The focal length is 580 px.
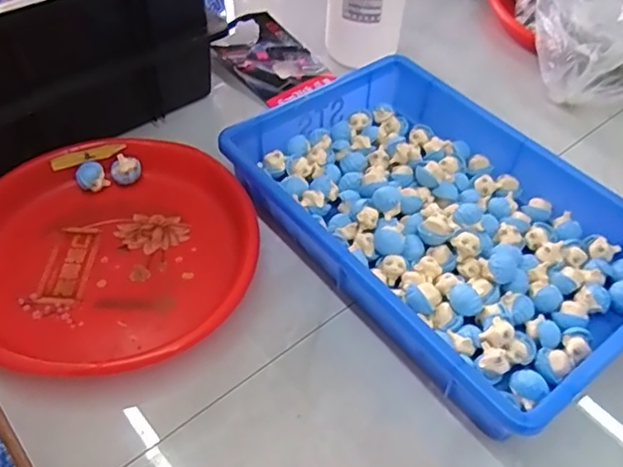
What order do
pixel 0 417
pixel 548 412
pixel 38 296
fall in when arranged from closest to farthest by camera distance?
pixel 548 412 < pixel 0 417 < pixel 38 296

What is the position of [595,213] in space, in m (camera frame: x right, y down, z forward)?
(0.256, -0.018, 0.528)

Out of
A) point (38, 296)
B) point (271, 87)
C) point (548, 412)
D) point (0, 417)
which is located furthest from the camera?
point (271, 87)

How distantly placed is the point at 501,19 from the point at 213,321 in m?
0.602

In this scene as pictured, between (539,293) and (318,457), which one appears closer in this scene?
(318,457)

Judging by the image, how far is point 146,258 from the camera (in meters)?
0.514

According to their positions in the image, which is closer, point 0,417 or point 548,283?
point 0,417

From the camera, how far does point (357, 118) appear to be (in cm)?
62.2

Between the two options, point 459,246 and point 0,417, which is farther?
point 459,246

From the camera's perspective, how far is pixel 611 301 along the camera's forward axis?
48.8cm

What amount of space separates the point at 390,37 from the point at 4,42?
0.432m

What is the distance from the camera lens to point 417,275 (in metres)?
0.490

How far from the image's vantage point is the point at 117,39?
535 mm

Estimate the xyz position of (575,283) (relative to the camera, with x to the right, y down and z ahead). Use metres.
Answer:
(0.225, 0.043, 0.499)

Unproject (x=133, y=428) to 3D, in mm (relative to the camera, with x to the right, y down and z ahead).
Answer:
(-130, 142, 418)

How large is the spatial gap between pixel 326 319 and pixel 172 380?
13.4 cm

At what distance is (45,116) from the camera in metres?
0.525

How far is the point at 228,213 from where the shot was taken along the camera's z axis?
534 millimetres

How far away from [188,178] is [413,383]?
287 millimetres

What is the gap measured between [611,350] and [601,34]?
399mm

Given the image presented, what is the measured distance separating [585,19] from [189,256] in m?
0.521

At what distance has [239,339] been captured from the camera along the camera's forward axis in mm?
473

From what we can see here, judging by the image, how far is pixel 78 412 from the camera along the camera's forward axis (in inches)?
16.77
